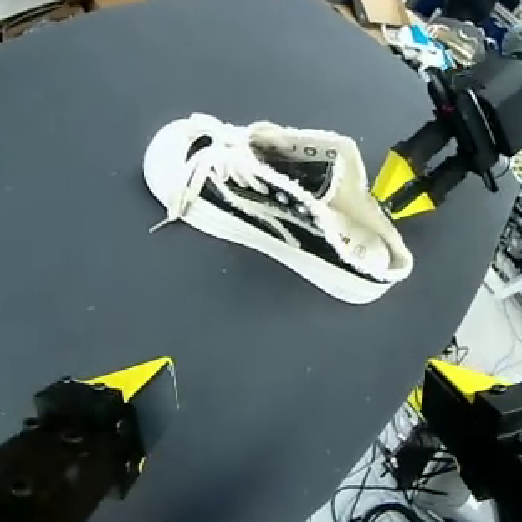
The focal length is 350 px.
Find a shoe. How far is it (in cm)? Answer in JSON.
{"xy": [273, 208], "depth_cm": 26.8}
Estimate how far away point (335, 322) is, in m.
0.314
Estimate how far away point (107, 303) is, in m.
0.246
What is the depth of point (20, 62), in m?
0.315
